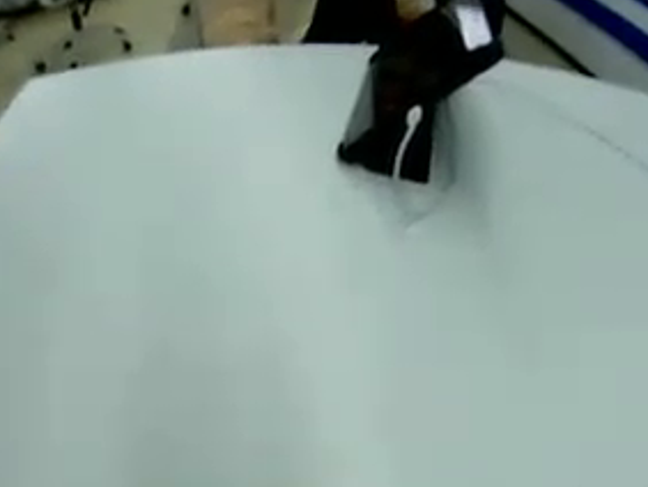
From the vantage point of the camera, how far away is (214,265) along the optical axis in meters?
0.285

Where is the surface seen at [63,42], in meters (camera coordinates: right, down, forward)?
(-1.611, -1.394, 2.613)

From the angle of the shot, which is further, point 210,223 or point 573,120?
point 573,120

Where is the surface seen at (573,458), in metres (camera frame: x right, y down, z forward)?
(0.133, 0.104, 0.210)

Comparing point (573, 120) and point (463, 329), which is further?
point (573, 120)

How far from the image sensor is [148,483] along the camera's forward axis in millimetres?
188

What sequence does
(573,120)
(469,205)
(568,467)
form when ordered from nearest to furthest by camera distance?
(568,467) → (469,205) → (573,120)

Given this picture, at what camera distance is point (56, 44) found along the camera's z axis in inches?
102.64

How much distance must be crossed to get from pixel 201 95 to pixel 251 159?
0.127 m

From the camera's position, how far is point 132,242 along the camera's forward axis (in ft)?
0.970

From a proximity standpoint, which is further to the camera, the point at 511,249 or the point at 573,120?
the point at 573,120

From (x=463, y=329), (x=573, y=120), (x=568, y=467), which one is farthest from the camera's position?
(x=573, y=120)

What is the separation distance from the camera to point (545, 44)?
294.5 centimetres

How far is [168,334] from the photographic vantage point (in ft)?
0.812

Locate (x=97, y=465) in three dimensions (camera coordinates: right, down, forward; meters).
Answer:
(-0.107, 0.100, 0.191)

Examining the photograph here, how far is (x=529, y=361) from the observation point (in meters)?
0.251

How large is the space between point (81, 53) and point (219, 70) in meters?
2.506

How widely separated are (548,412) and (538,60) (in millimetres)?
2982

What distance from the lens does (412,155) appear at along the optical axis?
37.0 centimetres

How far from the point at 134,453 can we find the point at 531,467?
0.643 feet

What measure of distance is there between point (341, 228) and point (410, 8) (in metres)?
0.812

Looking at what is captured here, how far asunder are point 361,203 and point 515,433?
0.182 m

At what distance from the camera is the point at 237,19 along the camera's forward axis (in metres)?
0.754
